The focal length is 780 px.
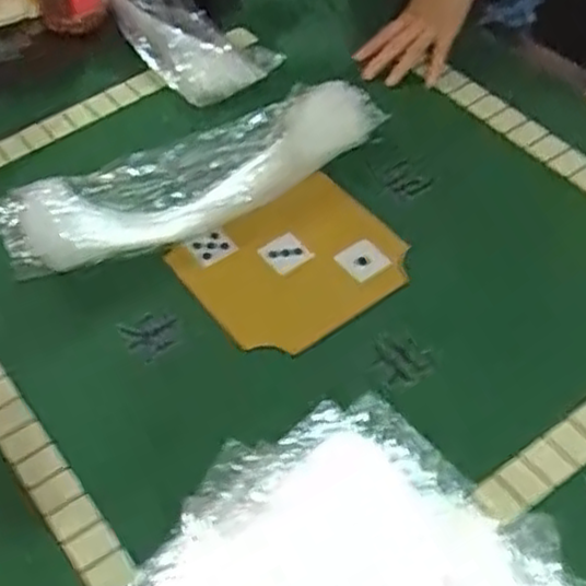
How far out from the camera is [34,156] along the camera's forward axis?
90.2cm

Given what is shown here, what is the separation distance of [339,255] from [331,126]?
15.8 centimetres

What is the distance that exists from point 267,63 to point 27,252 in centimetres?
39.1

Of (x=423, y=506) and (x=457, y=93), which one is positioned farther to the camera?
(x=457, y=93)

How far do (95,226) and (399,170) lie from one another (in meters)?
0.335

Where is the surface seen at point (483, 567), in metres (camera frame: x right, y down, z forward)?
(0.144, 0.209, 0.598)

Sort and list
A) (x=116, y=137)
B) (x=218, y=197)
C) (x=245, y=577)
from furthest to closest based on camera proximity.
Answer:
(x=116, y=137)
(x=218, y=197)
(x=245, y=577)

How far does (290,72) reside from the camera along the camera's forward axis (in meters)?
0.989

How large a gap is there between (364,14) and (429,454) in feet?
2.454

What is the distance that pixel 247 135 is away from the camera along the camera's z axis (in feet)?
2.816

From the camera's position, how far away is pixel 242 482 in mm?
632

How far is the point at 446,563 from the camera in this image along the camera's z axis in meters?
0.603

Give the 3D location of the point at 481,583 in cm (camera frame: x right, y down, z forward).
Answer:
(14.2, 21.9, 59.3)

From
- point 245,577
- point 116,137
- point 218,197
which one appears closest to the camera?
point 245,577

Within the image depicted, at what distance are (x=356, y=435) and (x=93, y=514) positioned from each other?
234 mm

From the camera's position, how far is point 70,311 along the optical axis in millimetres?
802

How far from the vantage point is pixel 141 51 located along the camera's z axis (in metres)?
1.000

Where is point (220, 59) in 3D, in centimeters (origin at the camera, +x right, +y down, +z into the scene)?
(-9.0, -28.2, 97.9)

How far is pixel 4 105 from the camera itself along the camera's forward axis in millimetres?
976

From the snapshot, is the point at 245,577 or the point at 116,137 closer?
the point at 245,577

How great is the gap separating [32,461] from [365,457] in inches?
11.48

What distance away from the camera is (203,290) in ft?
2.665

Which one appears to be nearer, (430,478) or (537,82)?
(430,478)
